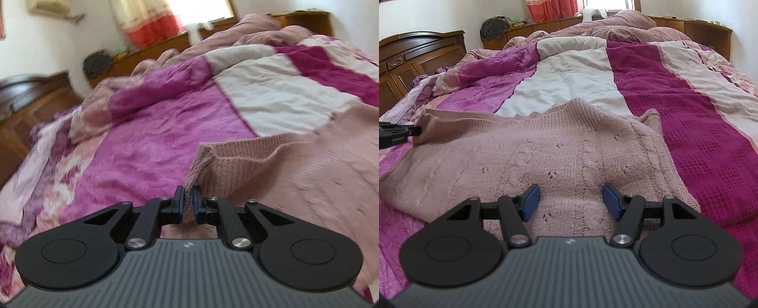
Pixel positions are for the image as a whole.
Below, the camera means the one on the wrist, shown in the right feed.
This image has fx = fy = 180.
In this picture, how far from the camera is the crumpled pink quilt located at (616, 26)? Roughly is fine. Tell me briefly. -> 0.64 metres.
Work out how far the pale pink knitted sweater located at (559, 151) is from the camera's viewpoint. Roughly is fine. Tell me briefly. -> It's roughly 0.19 metres from the lens.
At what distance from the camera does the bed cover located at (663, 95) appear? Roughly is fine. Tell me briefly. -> Its depth is about 0.29 metres.
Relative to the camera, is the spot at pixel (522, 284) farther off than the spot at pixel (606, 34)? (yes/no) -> no
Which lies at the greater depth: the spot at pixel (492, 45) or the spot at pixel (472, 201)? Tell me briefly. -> That's the spot at pixel (492, 45).
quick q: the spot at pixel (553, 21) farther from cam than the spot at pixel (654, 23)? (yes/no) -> yes
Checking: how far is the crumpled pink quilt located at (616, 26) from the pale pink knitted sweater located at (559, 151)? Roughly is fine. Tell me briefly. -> I get 0.73 metres.
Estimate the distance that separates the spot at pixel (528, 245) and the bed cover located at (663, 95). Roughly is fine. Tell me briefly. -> The distance is about 0.33 metres.
